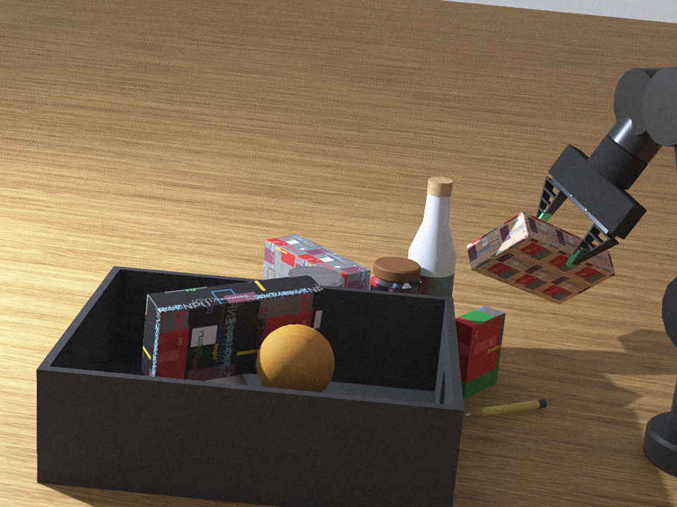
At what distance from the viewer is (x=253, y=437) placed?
43.46 inches

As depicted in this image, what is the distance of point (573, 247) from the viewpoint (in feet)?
4.88

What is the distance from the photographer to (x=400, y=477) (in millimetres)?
1108

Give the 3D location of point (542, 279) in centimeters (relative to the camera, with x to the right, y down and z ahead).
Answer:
(26.5, 3.3, 152.1)

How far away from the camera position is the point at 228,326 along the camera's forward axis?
1200 millimetres

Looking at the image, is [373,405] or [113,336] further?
[113,336]

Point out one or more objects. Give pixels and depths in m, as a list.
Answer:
- pen [509,408]: 1.355 m

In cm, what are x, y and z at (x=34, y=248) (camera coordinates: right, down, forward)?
(-46.0, -0.7, 177.5)

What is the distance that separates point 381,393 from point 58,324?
0.44 metres

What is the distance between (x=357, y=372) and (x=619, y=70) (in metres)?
2.81

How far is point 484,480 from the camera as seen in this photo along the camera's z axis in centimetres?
120.5

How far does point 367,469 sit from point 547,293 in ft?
1.76

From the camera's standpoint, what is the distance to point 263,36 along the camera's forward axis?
13.218 ft

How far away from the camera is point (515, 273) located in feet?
4.92

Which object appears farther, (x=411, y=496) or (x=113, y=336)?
(x=113, y=336)

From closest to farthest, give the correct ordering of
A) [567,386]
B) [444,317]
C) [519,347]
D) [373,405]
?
1. [373,405]
2. [444,317]
3. [567,386]
4. [519,347]

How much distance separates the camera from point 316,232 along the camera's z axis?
196.2 cm

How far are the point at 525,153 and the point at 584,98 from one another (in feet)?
2.66
